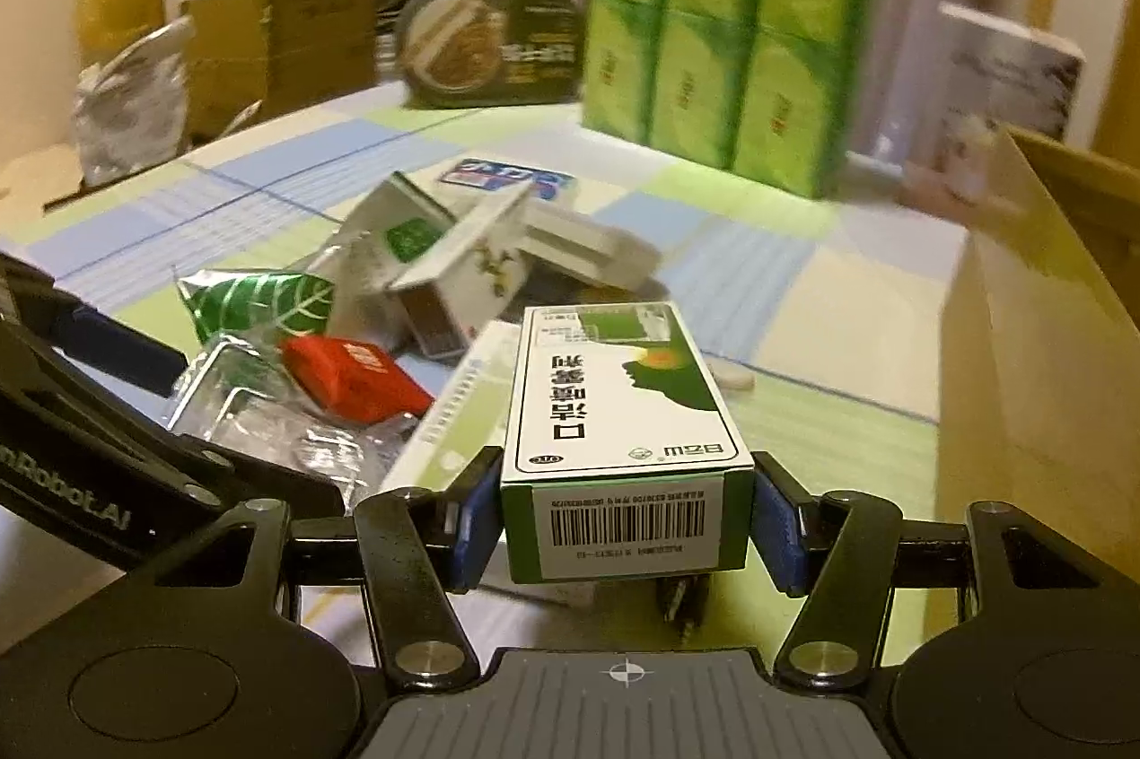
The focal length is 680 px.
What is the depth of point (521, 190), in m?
0.361
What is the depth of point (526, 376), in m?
0.152
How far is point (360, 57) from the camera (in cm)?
133.9
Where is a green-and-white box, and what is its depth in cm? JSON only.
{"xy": [625, 454], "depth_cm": 12.5}
